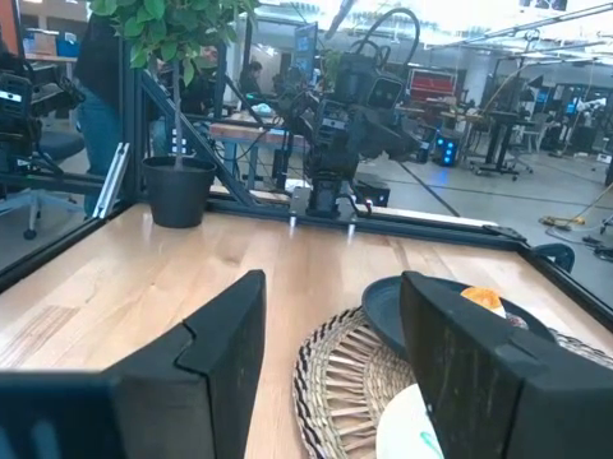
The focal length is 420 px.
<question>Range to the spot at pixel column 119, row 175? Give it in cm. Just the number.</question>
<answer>67.8</answer>
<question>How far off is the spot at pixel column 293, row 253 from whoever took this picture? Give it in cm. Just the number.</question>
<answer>61.0</answer>
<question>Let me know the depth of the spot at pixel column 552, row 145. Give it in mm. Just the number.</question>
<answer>4311</answer>
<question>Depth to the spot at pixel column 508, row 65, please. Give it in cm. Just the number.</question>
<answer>410.3</answer>
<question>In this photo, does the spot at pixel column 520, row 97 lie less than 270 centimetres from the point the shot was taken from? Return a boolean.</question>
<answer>false</answer>
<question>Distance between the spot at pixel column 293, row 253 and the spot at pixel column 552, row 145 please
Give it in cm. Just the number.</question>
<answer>456.0</answer>
